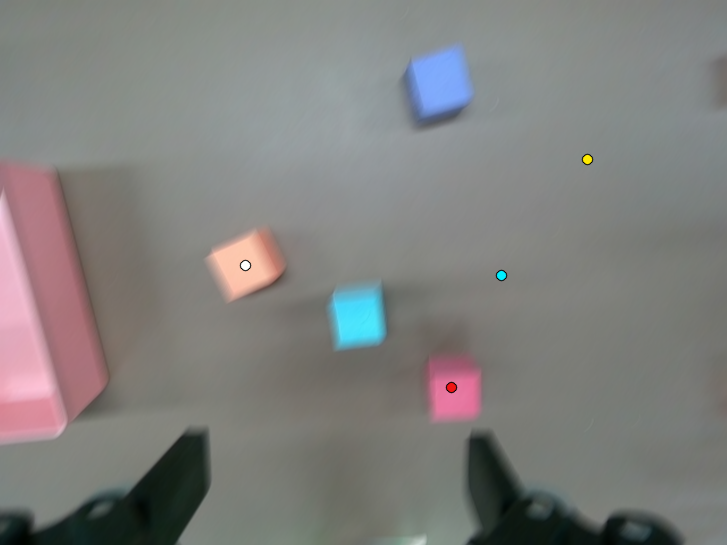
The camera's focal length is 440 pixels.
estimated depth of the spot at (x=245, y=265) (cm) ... 52
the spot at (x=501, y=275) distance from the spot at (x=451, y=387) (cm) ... 16
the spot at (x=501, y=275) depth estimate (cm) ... 58
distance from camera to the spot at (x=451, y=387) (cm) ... 55
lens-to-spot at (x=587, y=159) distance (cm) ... 55
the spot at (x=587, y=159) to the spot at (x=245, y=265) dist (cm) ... 44
